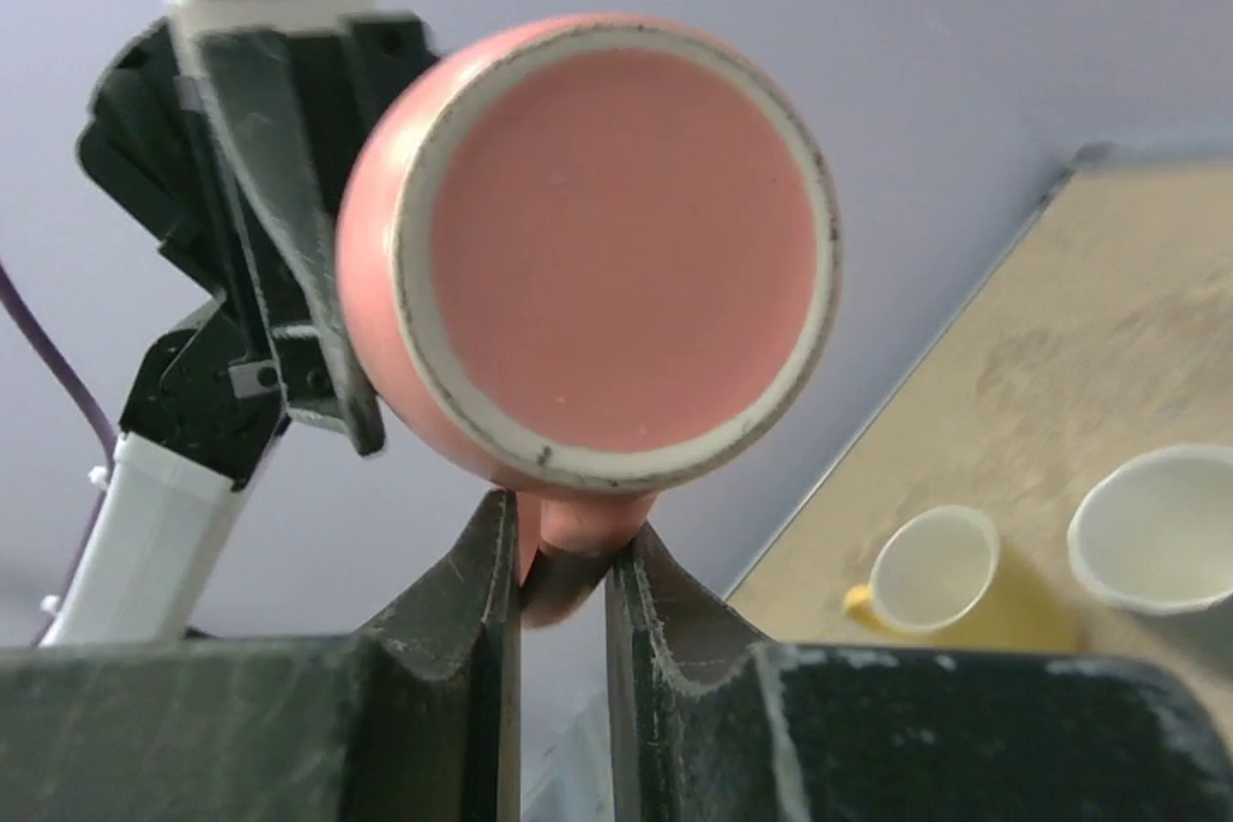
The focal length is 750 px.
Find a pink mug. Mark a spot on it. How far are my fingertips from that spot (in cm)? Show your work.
Where the fingertips would meet: at (567, 553), depth ≈ 14.8 cm
Pink mug: at (591, 240), depth ≈ 9.4 cm
Ahead = object depth - fingertip depth = 9.4 - 14.8 = -5.4 cm
Right of the fingertips ≈ 0.4 cm
Down from the fingertips ≈ -4.9 cm
Straight-line distance = √(ahead² + right² + down²) = √((-5.4)² + 0.4² + (-4.9)²) = 7.3 cm
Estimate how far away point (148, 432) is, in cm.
31.0
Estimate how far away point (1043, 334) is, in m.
0.602
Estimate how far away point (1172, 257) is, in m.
0.543
